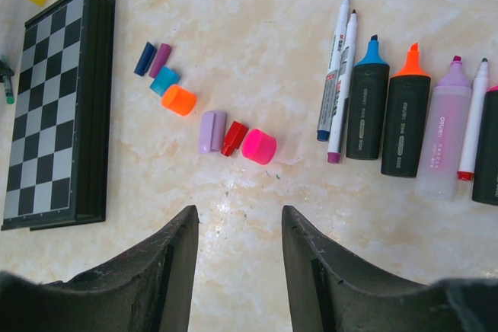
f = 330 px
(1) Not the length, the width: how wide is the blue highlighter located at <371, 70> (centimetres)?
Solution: ~2.6 cm
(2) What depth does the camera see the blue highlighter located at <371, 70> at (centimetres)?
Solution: ~25.2 cm
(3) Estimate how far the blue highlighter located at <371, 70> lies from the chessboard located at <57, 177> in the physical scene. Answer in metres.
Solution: ~0.360 m
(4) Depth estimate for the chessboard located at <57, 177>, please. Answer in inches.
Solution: ~15.3 in
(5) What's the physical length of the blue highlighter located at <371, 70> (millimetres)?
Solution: ~100 mm
